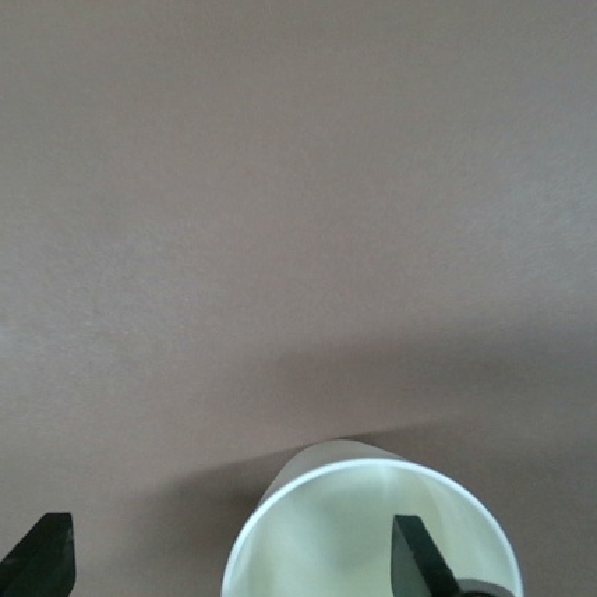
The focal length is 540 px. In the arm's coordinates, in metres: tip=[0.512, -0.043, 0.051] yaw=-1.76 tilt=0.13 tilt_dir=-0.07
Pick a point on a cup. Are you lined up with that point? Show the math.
Cup: at (307, 589)
Going straight down, the gripper lands at: (232, 545)
Offset right in the picture ≈ 0.025 m
Offset up in the picture ≈ -0.034 m
Picture right, in the arm's axes = (cos(yaw), sin(yaw)) = (cos(-1.76), sin(-1.76)) = (-0.188, -0.982)
Picture up, in the arm's axes = (-sin(yaw), cos(yaw)) = (0.982, -0.188)
Move = offset right · picture right + offset up · picture up = 0.025 · (-0.188, -0.982) + (-0.034) · (0.982, -0.188) = (-0.038, -0.018) m
Target = tip + move = (0.512, -0.043) + (-0.038, -0.018) = (0.474, -0.061) m
Distance to move = √((-0.038)² + (-0.018)²) = 0.042 m
Lined up (within 0.02 m)? 0.042 ≥ 0.02, so no
